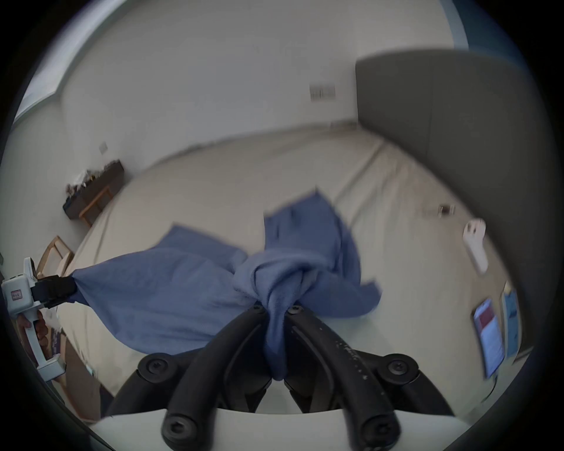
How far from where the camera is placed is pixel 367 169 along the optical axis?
0.49 m

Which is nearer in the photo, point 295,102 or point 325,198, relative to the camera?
point 325,198

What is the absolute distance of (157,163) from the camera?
120.8cm

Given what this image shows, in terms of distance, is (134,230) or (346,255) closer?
(346,255)

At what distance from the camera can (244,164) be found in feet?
2.21

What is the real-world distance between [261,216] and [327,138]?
0.64 m

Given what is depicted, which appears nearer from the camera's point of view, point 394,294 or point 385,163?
point 394,294

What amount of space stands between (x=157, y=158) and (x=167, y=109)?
0.49m

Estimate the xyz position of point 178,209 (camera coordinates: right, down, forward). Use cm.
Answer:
(-36.7, -6.0, 51.6)

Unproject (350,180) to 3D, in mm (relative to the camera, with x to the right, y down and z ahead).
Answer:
(203, -135, 461)

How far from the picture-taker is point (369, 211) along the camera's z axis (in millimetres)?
357

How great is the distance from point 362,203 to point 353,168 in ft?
0.63

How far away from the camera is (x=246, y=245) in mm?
347

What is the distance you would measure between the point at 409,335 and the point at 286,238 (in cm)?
28.1

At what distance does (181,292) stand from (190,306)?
1.39 inches

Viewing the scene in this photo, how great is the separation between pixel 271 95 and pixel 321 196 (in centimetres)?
97.8

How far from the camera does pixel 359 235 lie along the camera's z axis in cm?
31.6

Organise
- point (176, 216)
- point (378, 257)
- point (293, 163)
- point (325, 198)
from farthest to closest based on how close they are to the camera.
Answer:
point (293, 163), point (176, 216), point (325, 198), point (378, 257)

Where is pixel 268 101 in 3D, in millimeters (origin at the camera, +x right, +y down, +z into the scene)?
(-94, -865, 947)

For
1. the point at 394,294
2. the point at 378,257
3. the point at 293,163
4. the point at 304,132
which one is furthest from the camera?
the point at 304,132

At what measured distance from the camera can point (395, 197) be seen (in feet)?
1.24

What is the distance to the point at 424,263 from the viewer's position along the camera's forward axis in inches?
9.34

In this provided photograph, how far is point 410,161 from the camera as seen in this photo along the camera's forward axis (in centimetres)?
51.0
